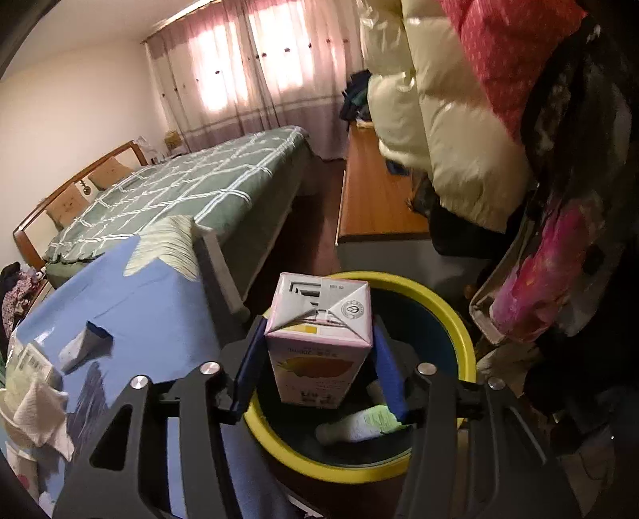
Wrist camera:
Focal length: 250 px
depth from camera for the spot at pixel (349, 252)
60.7 centimeters
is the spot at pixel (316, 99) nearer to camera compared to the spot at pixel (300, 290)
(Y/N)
N
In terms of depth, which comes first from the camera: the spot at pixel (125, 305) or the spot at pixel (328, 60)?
the spot at pixel (125, 305)
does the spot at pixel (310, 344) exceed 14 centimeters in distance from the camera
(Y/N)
N
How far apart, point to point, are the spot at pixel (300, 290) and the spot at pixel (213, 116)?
337.8 centimeters
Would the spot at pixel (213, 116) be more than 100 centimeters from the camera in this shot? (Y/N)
Y
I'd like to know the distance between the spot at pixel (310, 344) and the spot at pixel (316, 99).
289.6 centimeters
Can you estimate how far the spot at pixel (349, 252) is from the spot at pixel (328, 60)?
258.9 centimeters
